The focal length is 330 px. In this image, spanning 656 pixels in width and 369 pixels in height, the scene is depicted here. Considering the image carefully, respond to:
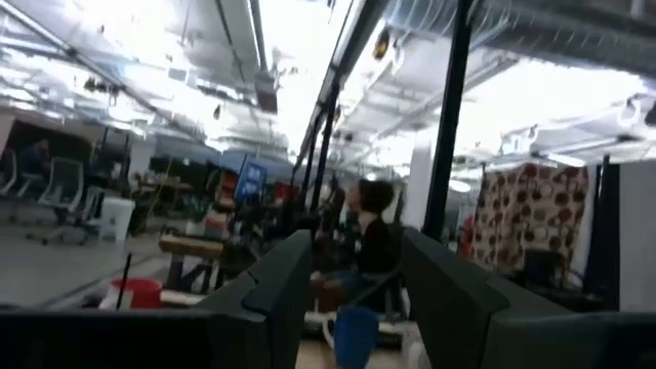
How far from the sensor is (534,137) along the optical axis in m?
3.94

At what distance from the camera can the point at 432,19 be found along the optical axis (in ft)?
8.50

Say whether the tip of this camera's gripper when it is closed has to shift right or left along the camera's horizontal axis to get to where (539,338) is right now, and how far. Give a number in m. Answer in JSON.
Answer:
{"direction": "right", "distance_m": 0.020}

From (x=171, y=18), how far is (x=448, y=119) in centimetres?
386.4

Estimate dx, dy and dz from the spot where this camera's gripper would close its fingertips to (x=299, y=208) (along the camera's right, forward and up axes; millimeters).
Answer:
(-75, 595, -26)

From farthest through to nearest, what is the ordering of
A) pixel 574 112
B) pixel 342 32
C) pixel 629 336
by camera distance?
pixel 574 112, pixel 342 32, pixel 629 336

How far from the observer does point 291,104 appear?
472.5 cm

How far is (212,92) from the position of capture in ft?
16.14

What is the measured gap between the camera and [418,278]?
89 mm

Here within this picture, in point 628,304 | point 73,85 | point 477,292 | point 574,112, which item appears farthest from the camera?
point 73,85

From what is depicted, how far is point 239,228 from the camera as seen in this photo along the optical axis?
6.605 ft

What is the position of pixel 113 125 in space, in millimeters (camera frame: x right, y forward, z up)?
(-3312, 5019, 944)

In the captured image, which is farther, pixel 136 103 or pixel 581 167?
pixel 136 103

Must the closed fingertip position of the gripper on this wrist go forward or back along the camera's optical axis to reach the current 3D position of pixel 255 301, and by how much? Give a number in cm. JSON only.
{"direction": "back", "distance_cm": 4.8}

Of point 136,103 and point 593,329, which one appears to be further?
point 136,103

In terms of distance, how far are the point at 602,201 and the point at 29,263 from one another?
490.4 cm

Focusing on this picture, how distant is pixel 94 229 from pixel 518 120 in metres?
5.94

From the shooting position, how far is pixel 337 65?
3.36m

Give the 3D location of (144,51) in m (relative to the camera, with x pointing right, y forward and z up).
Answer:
(-2.430, 4.288, 1.769)

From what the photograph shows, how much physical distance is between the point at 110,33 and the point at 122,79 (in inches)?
40.11

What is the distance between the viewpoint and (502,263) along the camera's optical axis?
2544mm

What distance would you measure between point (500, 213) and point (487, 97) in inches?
66.60

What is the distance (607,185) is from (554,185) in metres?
0.33

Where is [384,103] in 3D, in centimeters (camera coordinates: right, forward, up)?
(72.4, 440.2, 111.9)

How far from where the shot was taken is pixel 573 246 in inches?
81.92

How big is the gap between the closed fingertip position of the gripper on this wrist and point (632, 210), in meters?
2.37

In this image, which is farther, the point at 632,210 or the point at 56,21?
the point at 56,21
